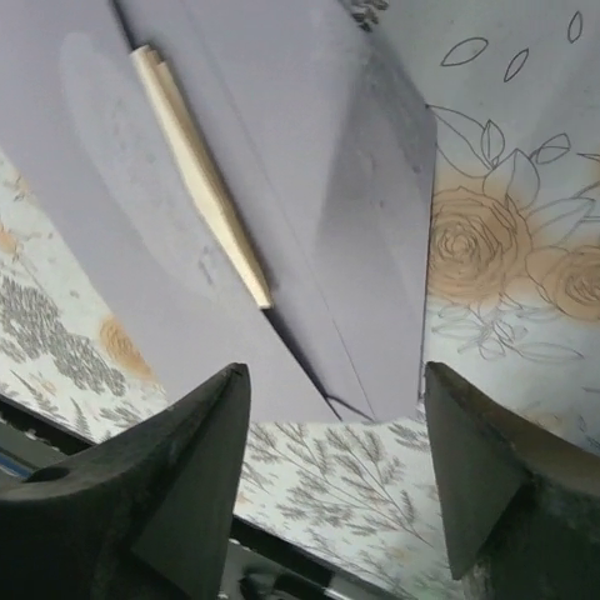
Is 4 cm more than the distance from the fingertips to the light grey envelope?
No

